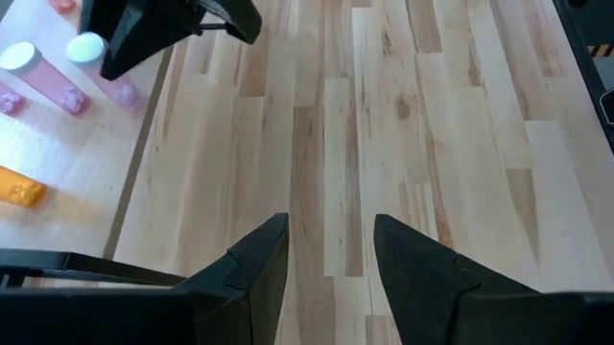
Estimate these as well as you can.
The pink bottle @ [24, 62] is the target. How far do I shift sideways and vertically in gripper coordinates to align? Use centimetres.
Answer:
left 21.7 / up 5.6
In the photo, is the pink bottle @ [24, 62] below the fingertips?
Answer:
no
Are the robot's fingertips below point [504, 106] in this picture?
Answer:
yes
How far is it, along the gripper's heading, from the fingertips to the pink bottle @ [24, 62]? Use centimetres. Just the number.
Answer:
14.1
